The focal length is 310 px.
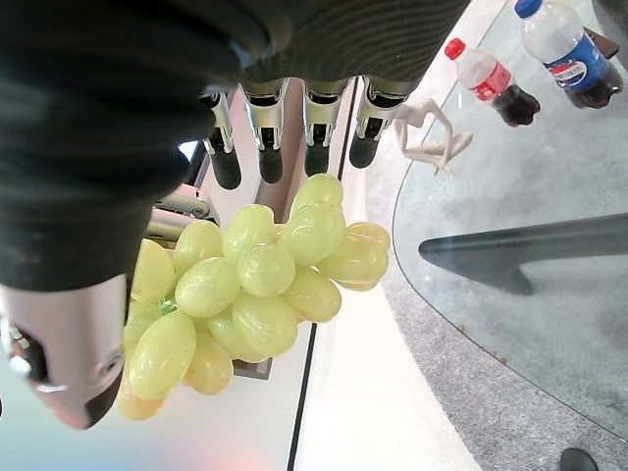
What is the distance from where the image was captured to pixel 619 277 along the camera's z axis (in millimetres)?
408

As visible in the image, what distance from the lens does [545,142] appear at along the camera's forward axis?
0.543 meters

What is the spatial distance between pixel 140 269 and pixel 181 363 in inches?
1.45

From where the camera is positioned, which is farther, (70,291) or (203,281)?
(203,281)

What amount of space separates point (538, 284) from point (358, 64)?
1.834ft

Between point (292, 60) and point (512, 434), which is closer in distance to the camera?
point (292, 60)

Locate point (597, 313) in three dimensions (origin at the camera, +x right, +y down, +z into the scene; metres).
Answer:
(0.412, 0.089, 0.419)

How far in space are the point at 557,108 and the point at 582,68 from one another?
0.334 feet

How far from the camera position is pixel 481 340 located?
1.795 feet

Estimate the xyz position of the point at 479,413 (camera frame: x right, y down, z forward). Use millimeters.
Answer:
(504, 456, 854)

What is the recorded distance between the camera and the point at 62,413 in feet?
0.202

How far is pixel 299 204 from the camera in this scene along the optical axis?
0.126 meters

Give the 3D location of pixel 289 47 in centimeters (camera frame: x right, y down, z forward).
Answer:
(-0.2, -5.3, 8.1)

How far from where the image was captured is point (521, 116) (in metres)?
0.557

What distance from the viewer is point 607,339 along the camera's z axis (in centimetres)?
40.3

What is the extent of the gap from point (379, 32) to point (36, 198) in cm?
8.1

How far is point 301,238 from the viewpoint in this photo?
107 mm

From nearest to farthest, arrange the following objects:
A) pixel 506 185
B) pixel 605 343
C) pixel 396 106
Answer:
1. pixel 396 106
2. pixel 605 343
3. pixel 506 185

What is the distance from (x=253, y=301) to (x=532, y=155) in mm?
658

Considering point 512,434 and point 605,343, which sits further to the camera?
point 512,434

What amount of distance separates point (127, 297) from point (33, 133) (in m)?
0.037

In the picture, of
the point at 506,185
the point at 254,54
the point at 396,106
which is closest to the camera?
the point at 254,54

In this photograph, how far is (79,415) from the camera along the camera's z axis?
63 mm
